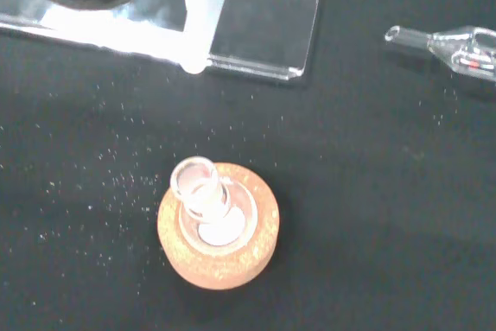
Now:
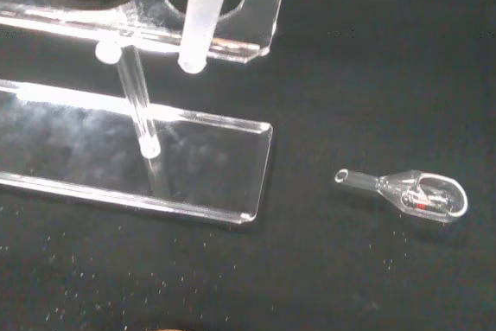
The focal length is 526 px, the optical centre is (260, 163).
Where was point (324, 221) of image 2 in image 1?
[373, 79]
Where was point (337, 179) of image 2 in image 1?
[387, 37]
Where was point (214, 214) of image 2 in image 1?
[261, 70]
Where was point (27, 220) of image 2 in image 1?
[75, 70]
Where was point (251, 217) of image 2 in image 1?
[299, 71]
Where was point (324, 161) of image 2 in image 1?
[373, 22]
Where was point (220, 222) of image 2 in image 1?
[268, 78]
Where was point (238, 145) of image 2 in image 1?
[284, 6]
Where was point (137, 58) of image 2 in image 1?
out of view
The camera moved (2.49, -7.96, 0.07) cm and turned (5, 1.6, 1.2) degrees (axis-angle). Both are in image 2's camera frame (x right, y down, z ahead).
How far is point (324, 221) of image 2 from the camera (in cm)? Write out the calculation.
In image 1: (373, 79)
Lens distortion: small
Without the rotation = (373, 79) rotated by (-5, -1.6, -1.2) degrees = (355, 124)
Disparity in y = 124 − 221 = -97 px
Pixels from centre = 124 − 163 = -39 px
Depth = (focal length × move down − pixels from centre × move ahead) ÷ disparity = (526 × (-7.96) − (-39) × 0.07) ÷ (-97) = (-4186.96 − (-2.73)) ÷ (-97) = -4184.23 ÷ (-97) = 43.1 cm
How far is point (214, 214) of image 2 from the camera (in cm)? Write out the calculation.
In image 1: (261, 70)
Lens distortion: small
Without the rotation = (261, 70) rotated by (-5, -1.6, -1.2) degrees = (245, 117)
Disparity in y = 117 − 214 = -97 px
Pixels from centre = 117 − 163 = -46 px
Depth = (focal length × move down − pixels from centre × move ahead) ÷ disparity = (526 × (-7.96) − (-46) × 0.07) ÷ (-97) = (-4186.96 − (-3.22)) ÷ (-97) = -4183.74 ÷ (-97) = 43.1 cm
